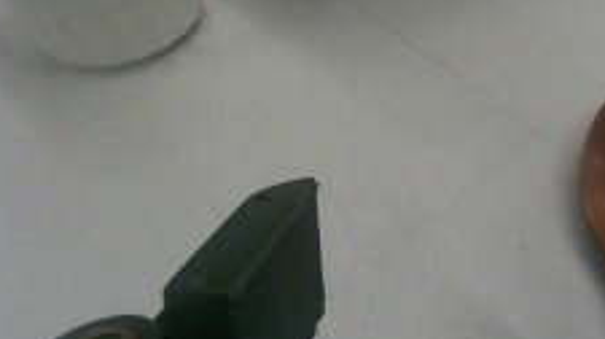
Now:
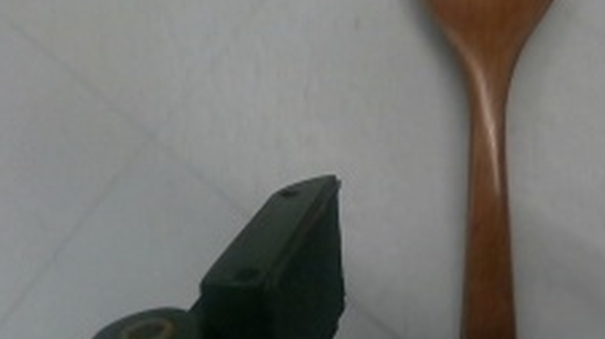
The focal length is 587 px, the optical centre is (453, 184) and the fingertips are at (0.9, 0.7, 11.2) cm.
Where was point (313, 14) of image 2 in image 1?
[481, 234]
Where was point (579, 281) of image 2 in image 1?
out of view
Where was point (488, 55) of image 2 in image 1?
out of view
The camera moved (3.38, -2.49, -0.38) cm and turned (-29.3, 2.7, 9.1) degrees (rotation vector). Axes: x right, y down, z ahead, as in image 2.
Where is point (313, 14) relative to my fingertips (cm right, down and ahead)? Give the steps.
Match in image 1: (481, 234)
Lens distortion: small
Corrected for the turn = (481, 234) rotated by (29.3, -2.7, -9.1) degrees = (437, -85)
Disparity in x = 437 - 313 = 124 px
Pixels from centre = 437 - 453 = -16 px
Depth = (focal length * move right - pixels from centre * move ahead) / disparity = (587 * 3.38 - (-16) * (-0.38)) / 124 = (1984.06 - 6.08) / 124 = 1977.98 / 124 = 16.0 cm
Right of the camera = (x - centre x) * depth / focal length = (313 - 453) * 16.0 / 587 = -3.8 cm
Down from the camera = (y - centre y) * depth / focal length = (14 - 184) * 16.0 / 587 = -4.6 cm
Offset = (right, down, depth) - fingertips = (-3.8, -4.6, 16.0) - (0.9, 0.7, 11.2) = (-4.7, -5.3, 4.8) cm
Would the fingertips close on that exact spot? no
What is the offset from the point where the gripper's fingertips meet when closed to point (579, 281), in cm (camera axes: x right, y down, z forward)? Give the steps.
Match in image 1: out of view, so can't triangulate
Depth by eye: about 14.6 cm
Right of the camera = (x - centre x) * depth / focal length = (579 - 453) * 14.6 / 587 = 3.1 cm
Down from the camera = (y - centre y) * depth / focal length = (281 - 184) * 14.6 / 587 = 2.4 cm
Offset = (right, down, depth) - fingertips = (3.1, 2.4, 14.6) - (0.9, 0.7, 11.2) = (2.2, 1.7, 3.4) cm
Would the fingertips close on that exact spot? no
